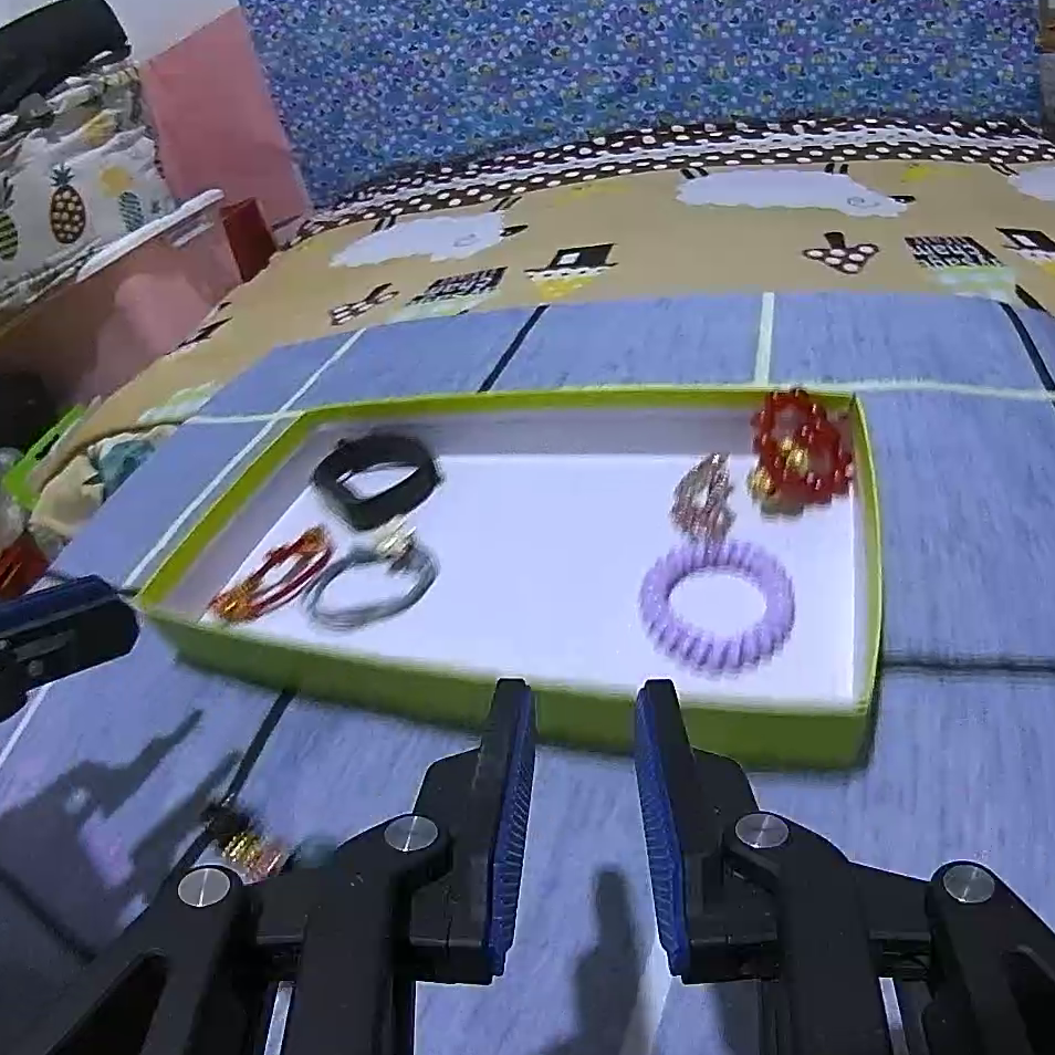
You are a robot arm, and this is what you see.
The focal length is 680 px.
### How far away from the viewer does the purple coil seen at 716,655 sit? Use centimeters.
20.9

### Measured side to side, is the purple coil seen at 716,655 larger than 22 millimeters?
yes

